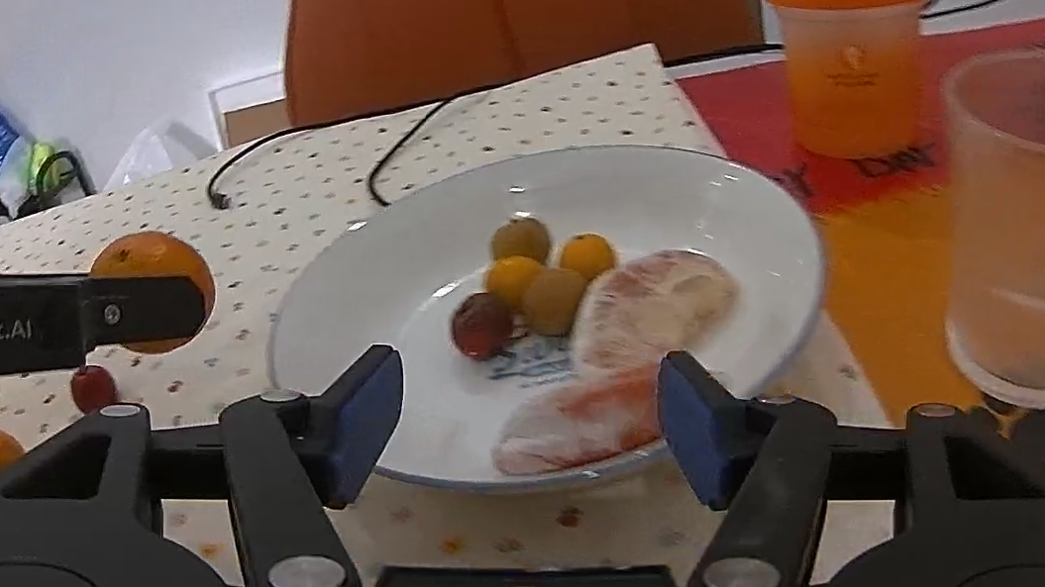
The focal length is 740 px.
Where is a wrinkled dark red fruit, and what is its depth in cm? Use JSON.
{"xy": [480, 326], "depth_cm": 27.6}
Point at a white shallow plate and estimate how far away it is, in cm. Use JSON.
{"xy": [392, 281], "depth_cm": 32.2}
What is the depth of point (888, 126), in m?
0.367
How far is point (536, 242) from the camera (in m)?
0.320
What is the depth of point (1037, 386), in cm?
19.7
